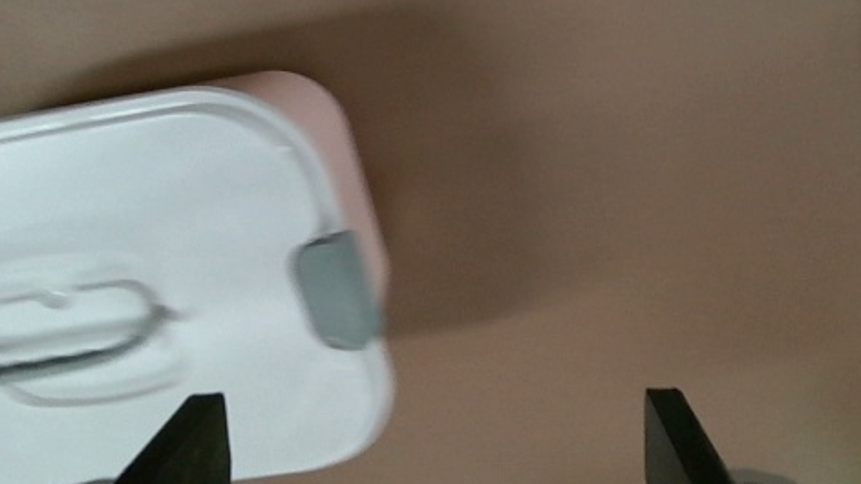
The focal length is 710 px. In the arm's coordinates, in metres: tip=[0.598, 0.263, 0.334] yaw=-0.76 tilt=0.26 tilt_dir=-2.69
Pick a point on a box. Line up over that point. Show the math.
Box: at (114, 273)
Spot straight below the gripper: (506, 61)
Gap right in the picture ≈ -0.199 m
Gap up in the picture ≈ -0.078 m
Picture right, in the arm's axes = (cos(yaw), sin(yaw)) = (cos(-0.76), sin(-0.76)) = (0.725, -0.689)
Picture up, in the arm's axes = (-sin(yaw), cos(yaw)) = (0.689, 0.725)
Move = gap right × picture right + gap up × picture up = -0.199 × (0.725, -0.689) + (-0.078) × (0.689, 0.725) = (-0.198, 0.081) m
Goal = tip + move = (0.598, 0.263) + (-0.198, 0.081) = (0.400, 0.344) m
Distance to move = √((-0.198)² + 0.081²) = 0.214 m
Lined up before moving (within 0.02 m)? 0.214 ≥ 0.02, so no
